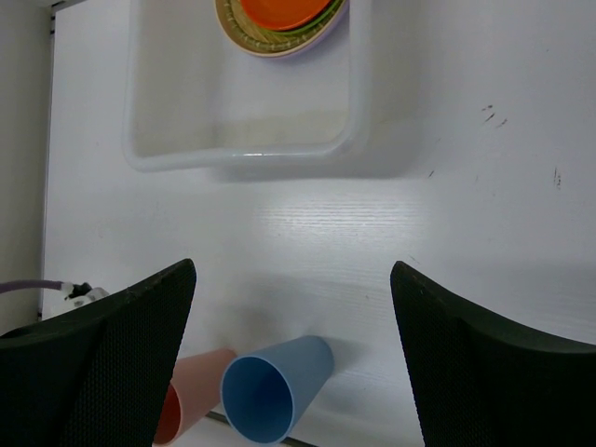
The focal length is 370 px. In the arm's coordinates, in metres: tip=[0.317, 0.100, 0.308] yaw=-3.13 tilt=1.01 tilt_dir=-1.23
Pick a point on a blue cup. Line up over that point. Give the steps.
Blue cup: pixel (270, 386)
Spot straight below the gripper: (423, 252)
Offset right in the image ~ -0.164 m
Offset up in the image ~ -0.155 m
Image right, in the arm's axes = (cos(yaw), sin(yaw)) = (cos(-3.13), sin(-3.13)) = (-1.000, -0.012)
Image up, in the arm's axes = (-sin(yaw), cos(yaw)) = (0.012, -1.000)
Move = offset right * image right + offset up * image up = -0.164 * (-1.000, -0.012) + (-0.155) * (0.012, -1.000) = (0.162, 0.157) m
Target = tip + move = (0.317, 0.100) + (0.162, 0.157) = (0.479, 0.257) m
Length of the move = sqrt(0.162**2 + 0.157**2) = 0.226 m
Lined up already (within 0.02 m)? 0.226 >= 0.02, so no
